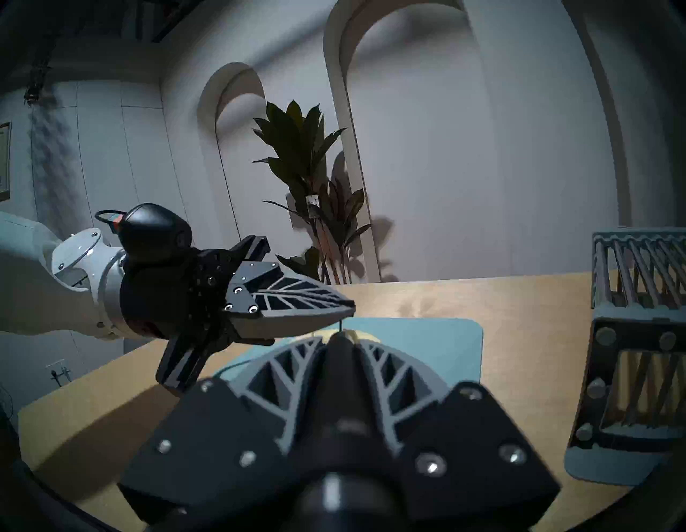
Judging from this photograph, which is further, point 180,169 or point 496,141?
point 180,169

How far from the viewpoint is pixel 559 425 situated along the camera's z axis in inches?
5.42

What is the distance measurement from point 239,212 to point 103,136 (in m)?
1.29

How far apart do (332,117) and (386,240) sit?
817mm

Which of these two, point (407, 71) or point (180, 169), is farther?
point (180, 169)

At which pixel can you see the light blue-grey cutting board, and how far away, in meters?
(427, 346), 0.274 meters

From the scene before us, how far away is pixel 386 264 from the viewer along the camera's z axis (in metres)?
1.76

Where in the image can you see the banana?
(368, 336)

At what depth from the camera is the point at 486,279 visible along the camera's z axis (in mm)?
415

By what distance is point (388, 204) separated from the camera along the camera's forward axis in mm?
1632

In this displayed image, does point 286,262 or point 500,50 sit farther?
point 286,262

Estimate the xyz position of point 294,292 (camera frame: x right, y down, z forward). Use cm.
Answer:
(-3.1, 1.9, 18.0)

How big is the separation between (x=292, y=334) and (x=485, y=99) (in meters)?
1.59

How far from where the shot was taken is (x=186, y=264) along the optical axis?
16.9 cm

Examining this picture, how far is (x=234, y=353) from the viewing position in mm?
354

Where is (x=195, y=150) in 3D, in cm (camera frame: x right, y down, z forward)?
(-123.2, -99.6, 208.7)

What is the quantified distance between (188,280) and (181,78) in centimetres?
277.8

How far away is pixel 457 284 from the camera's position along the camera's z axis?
0.43m

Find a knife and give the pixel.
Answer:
(339, 365)

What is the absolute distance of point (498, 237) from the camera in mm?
1373
